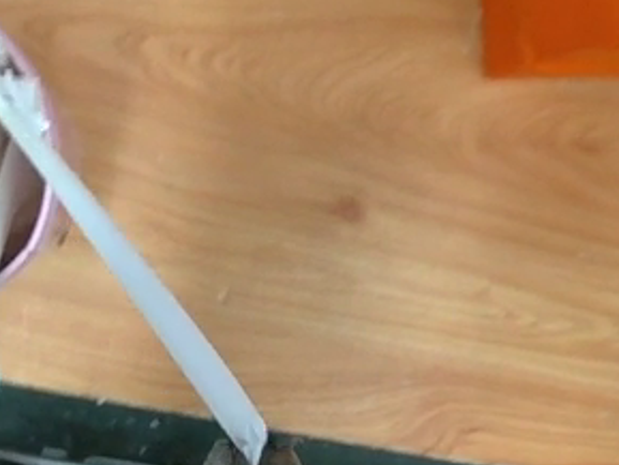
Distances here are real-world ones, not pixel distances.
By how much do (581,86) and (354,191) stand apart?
0.420ft

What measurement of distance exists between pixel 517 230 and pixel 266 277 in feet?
0.430

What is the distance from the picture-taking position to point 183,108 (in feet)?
1.464

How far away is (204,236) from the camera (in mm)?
450

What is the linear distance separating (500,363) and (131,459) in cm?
19.6

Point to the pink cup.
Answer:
(28,226)

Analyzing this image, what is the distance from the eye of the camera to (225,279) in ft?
1.485

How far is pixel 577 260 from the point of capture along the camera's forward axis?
1.604 feet

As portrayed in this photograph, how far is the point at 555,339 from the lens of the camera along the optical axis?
0.488 m

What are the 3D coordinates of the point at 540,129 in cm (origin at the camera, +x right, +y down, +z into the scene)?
(11.5, -5.0, 48.2)

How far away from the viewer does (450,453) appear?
479mm

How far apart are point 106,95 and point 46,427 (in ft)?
0.536

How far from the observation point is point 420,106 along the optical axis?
0.469m

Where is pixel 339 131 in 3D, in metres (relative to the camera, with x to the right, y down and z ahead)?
(0.014, -0.048, 0.461)

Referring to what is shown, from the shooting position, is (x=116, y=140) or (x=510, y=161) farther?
(x=510, y=161)

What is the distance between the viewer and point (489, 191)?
47.8 cm

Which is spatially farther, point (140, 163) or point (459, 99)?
point (459, 99)
